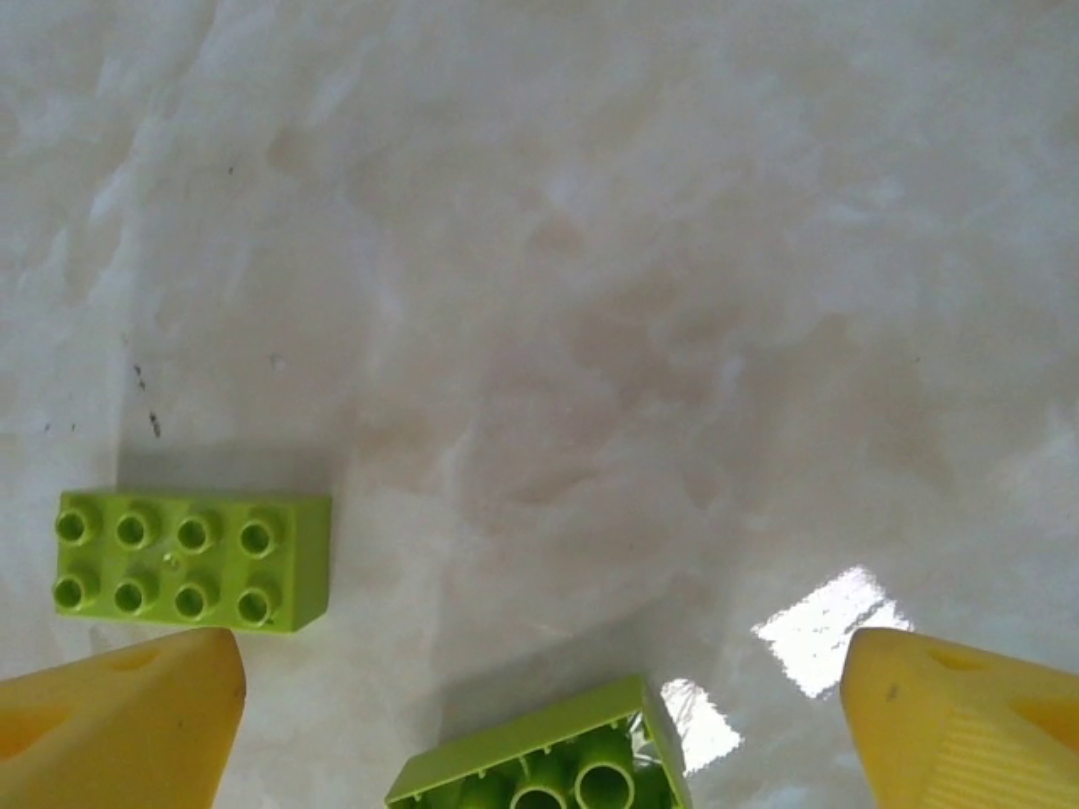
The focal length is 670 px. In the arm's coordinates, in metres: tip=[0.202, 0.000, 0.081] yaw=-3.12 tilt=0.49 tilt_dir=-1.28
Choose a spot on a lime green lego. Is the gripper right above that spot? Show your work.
Lime green lego: pixel (193, 560)
Where the gripper would land: (584, 558)
Error right in the picture ≈ -0.094 m
Error up in the picture ≈ 0.001 m
Picture right, in the arm's axes = (cos(yaw), sin(yaw)) = (cos(-3.12), sin(-3.12)) = (-1.000, -0.022)
Picture up, in the arm's axes = (-sin(yaw), cos(yaw)) = (0.022, -1.000)
Move = error right × picture right + error up × picture up = -0.094 × (-1.000, -0.022) + 0.001 × (0.022, -1.000) = (0.094, 0.001) m
New position = tip + move = (0.202, 0.000) + (0.094, 0.001) = (0.296, 0.001) m
Length of the move = √(0.094² + 0.001²) = 0.094 m
Lined up (within 0.02 m)? 0.094 ≥ 0.02, so no
